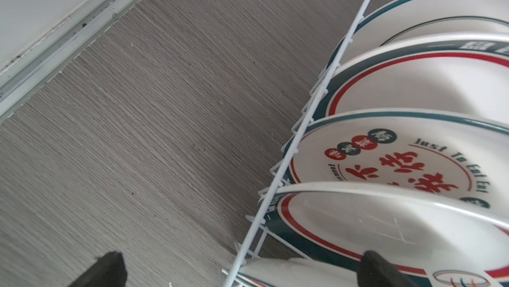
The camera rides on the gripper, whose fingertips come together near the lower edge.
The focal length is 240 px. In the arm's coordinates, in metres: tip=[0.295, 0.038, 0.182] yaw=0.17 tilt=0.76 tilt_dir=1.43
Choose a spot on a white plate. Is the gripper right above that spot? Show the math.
White plate: at (492, 260)
Where the gripper would land: (190, 222)
Gap right in the picture: about 0.165 m
Gap up in the picture: about -0.011 m
Picture right, in the arm's axes = (cos(yaw), sin(yaw)) = (cos(0.17), sin(0.17)) = (0.986, 0.169)
Picture up, in the arm's axes = (-sin(yaw), cos(yaw)) = (-0.169, 0.986)
Move = gap right * picture right + gap up * picture up = 0.165 * (0.986, 0.169) + (-0.011) * (-0.169, 0.986) = (0.165, 0.017) m
Target = tip + move = (0.295, 0.038) + (0.165, 0.017) = (0.460, 0.055) m
Distance to move = sqrt(0.165^2 + 0.017^2) = 0.166 m
Lined up (within 0.02 m)? 0.166 >= 0.02, so no
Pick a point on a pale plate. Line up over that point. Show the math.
Pale plate: at (506, 79)
Where the gripper would land: (190, 222)
Gap right in the picture: about 0.162 m
Gap up in the picture: about 0.088 m
Picture right, in the arm's axes = (cos(yaw), sin(yaw)) = (cos(0.17), sin(0.17)) = (0.986, 0.169)
Picture up, in the arm's axes = (-sin(yaw), cos(yaw)) = (-0.169, 0.986)
Move = gap right * picture right + gap up * picture up = 0.162 * (0.986, 0.169) + 0.088 * (-0.169, 0.986) = (0.145, 0.114) m
Target = tip + move = (0.295, 0.038) + (0.145, 0.114) = (0.440, 0.152) m
Distance to move = sqrt(0.145^2 + 0.114^2) = 0.184 m
Already lined up (within 0.02 m)? 0.184 >= 0.02, so no
